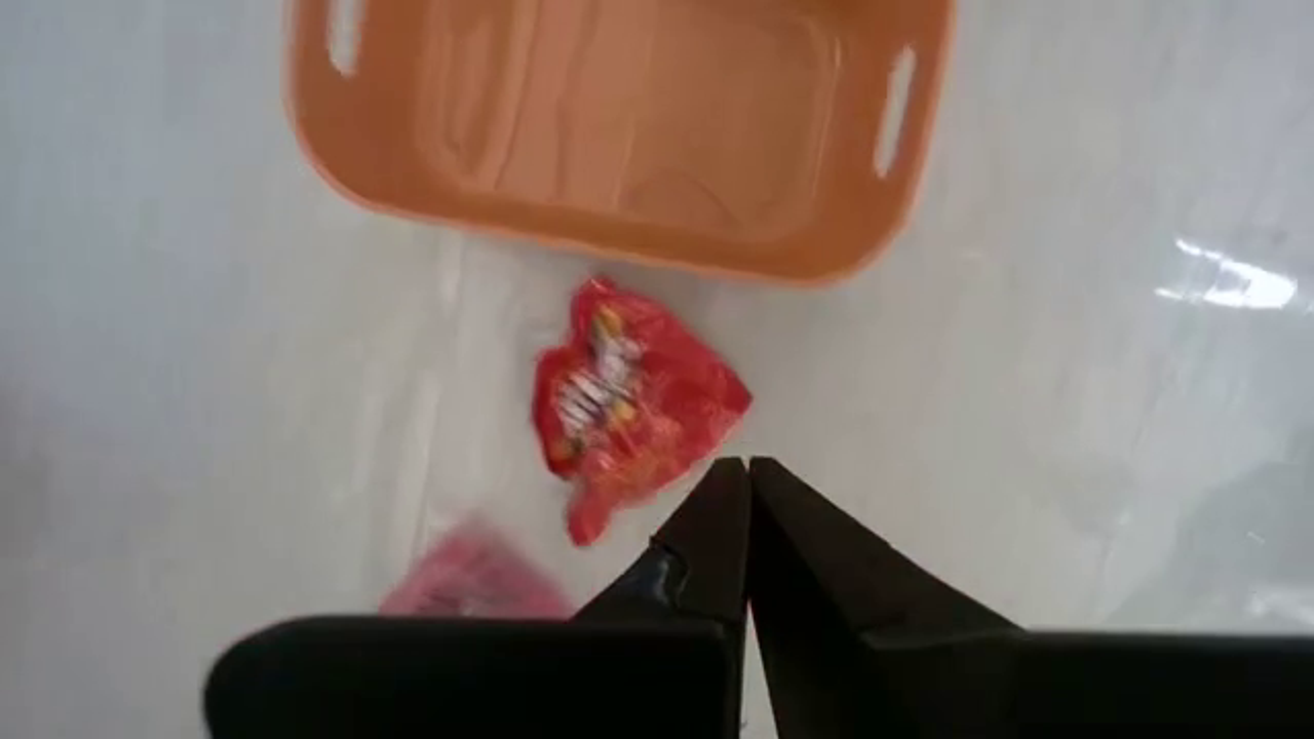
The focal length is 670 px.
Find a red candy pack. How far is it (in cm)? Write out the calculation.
Location: (641, 399)
Edges: (542, 448), (691, 335)
Span in pixels = sqrt((691 - 542)**2 + (448 - 335)**2) = 187 px
Real span ~ 6.1 cm
Distance = focal length * real span / span in pixels = 670 * 6.1 / 187 = 21.9 cm
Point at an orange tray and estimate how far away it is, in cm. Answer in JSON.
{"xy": [672, 132], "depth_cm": 21.4}
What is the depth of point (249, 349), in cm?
22.4
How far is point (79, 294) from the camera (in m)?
0.219
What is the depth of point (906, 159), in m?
0.169
